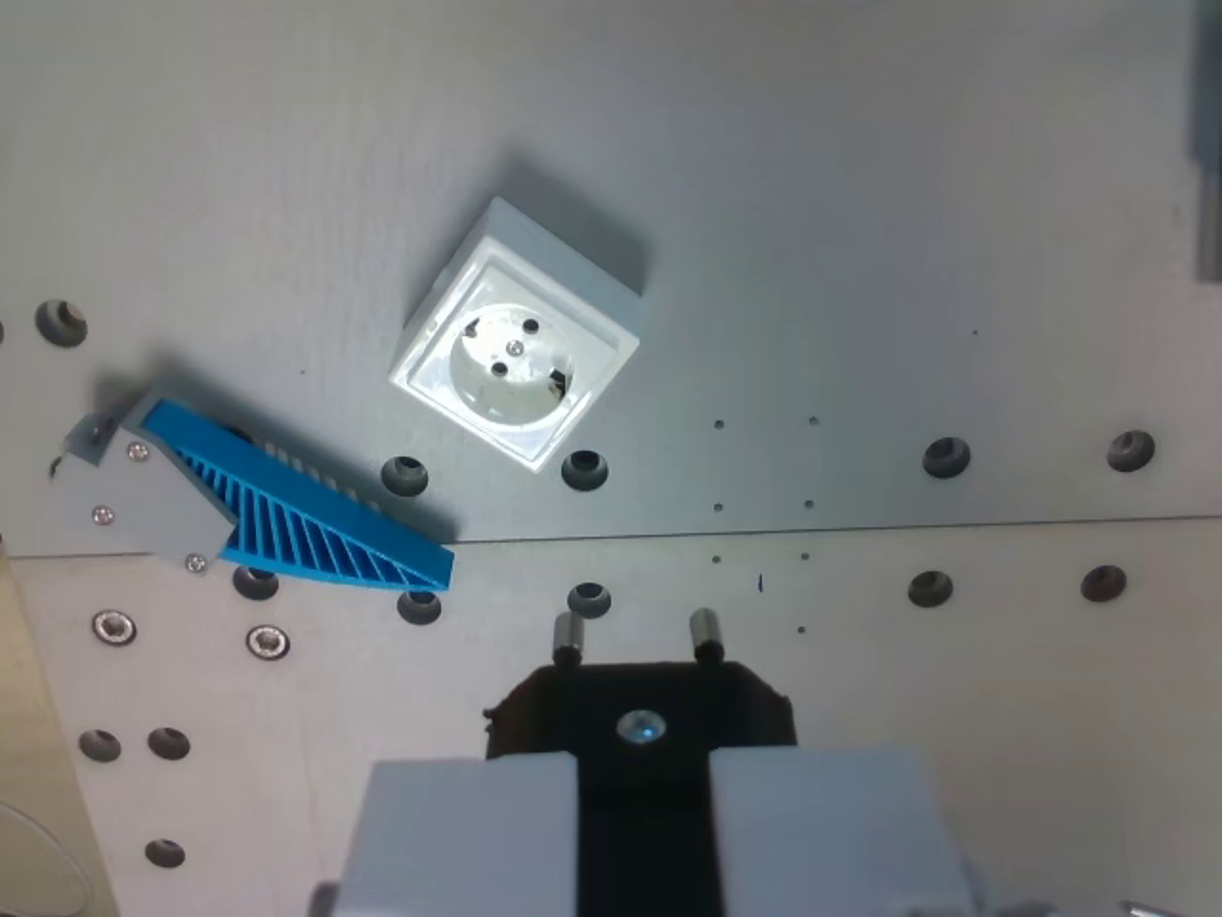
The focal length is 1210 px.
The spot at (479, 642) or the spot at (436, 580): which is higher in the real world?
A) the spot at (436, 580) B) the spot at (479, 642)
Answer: A
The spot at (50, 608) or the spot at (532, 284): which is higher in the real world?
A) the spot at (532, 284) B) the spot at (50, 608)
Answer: A
